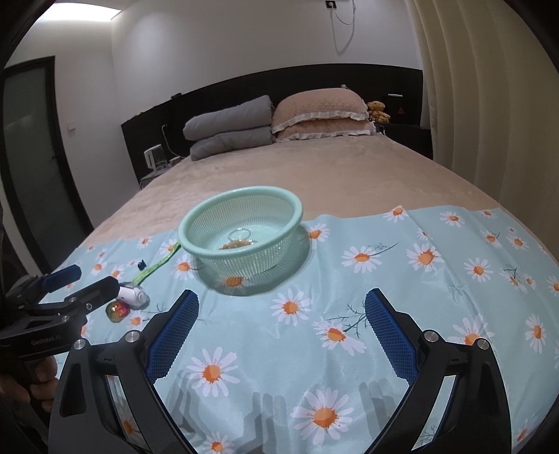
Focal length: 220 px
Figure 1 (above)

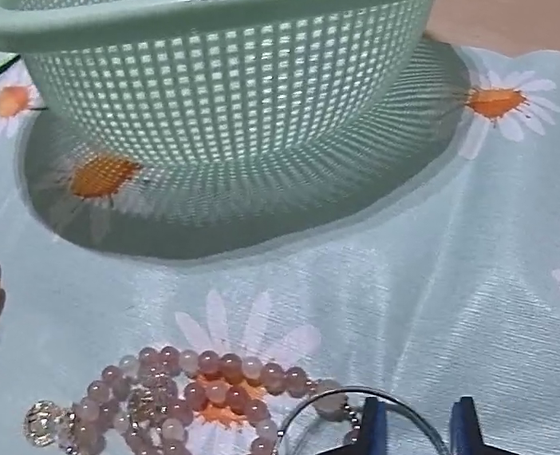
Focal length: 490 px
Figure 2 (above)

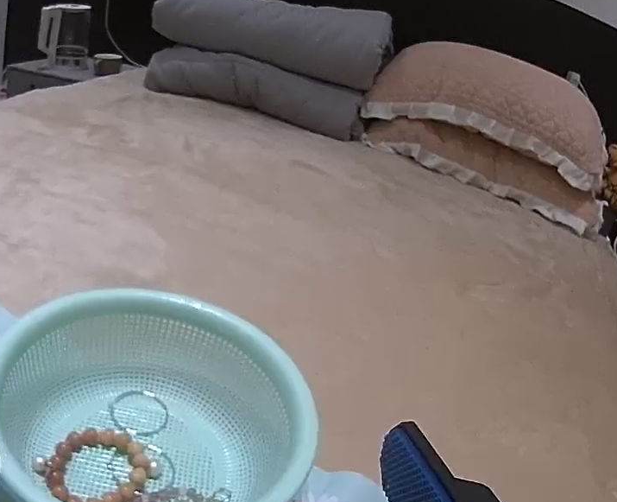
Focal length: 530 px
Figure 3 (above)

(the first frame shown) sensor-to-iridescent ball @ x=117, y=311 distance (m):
0.27
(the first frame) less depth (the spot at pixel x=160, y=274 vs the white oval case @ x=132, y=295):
white oval case @ x=132, y=295
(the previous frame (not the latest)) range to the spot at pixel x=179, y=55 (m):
0.13
